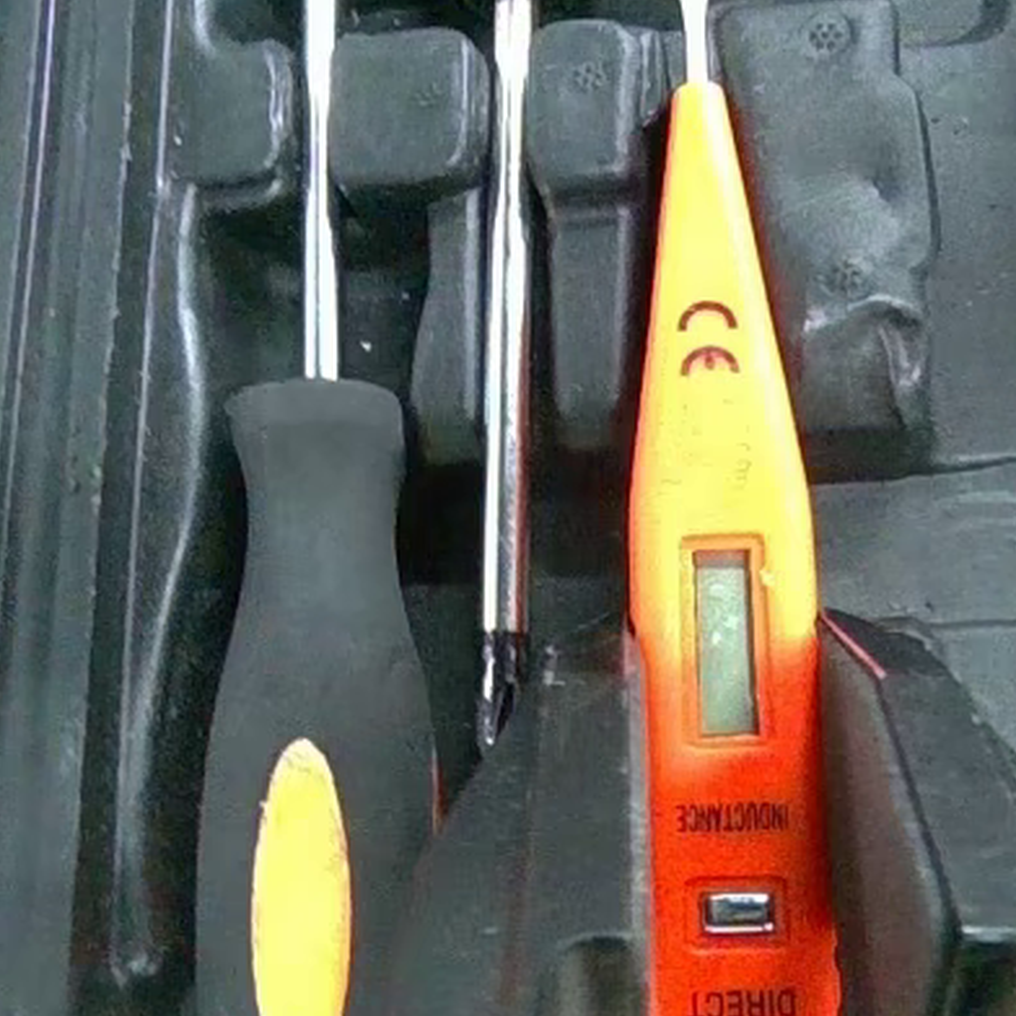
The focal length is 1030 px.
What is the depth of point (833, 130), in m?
0.102
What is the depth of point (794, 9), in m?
0.106
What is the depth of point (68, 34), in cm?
10.3
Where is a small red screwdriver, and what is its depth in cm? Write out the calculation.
Position in the image: (724, 721)
Edge pixels: (632, 577), (818, 571)
Span in the image = √((818 - 632)² + (577 - 571)²) = 186 px
Actual span ≈ 1.6 cm
Depth = focal length · actual span / span in the image = 1030 · 1.6 / 186 = 8.9 cm
